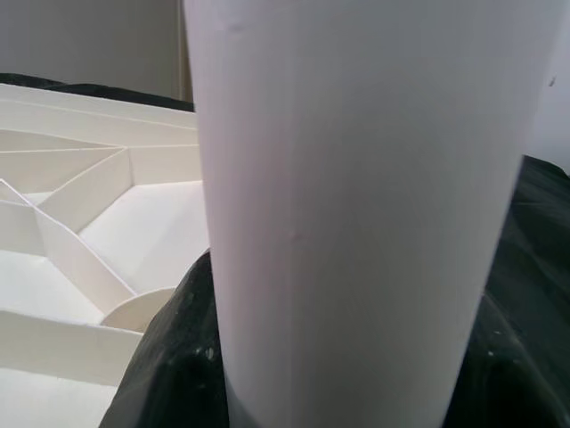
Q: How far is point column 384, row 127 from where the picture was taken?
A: 44 millimetres.
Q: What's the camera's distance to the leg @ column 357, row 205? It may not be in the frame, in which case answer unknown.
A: 48 millimetres.
